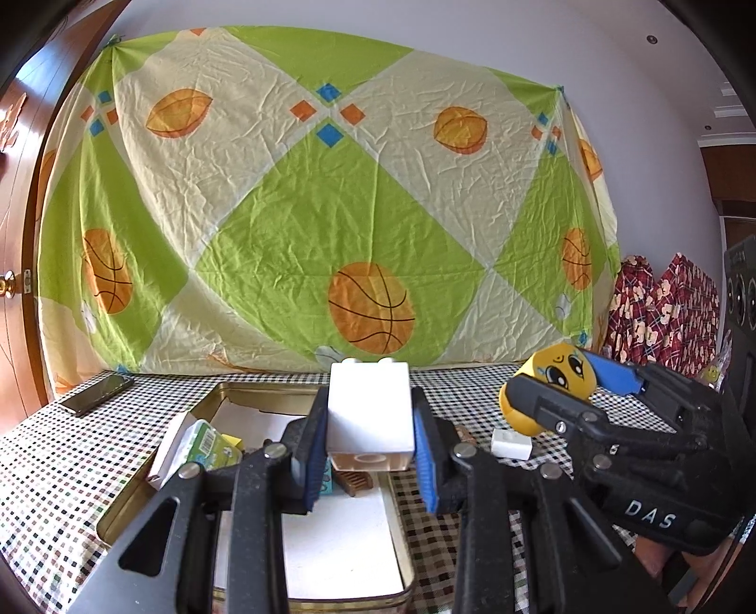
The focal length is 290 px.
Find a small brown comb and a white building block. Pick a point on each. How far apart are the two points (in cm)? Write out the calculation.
Small brown comb: at (354, 482), depth: about 22.3 cm
White building block: at (369, 408), depth: about 10.2 cm
Difference in the image plane: about 10.8 cm
Depth difference = 22.3 - 10.2 = 12.1 cm
Distance = sqrt(difference in the image plane^2 + depth difference^2) = sqrt(10.8^2 + 12.1^2) = 16.2 cm
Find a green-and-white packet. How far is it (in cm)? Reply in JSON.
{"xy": [207, 442], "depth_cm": 18.7}
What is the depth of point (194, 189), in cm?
38.3
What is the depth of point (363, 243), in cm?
47.0
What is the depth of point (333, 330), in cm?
48.6
